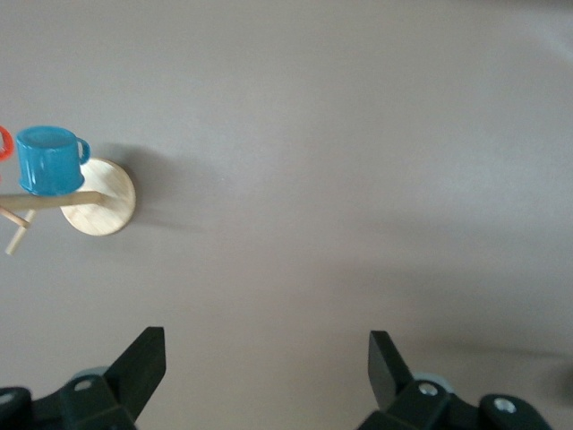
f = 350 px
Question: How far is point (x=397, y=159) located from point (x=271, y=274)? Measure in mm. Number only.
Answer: 277

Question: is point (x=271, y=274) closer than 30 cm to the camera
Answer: No.

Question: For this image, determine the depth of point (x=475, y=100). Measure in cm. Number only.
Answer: 53

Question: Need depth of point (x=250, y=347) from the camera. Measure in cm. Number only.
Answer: 60

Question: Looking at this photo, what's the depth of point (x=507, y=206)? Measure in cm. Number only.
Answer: 55

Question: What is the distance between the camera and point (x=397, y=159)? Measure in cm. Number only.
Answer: 55

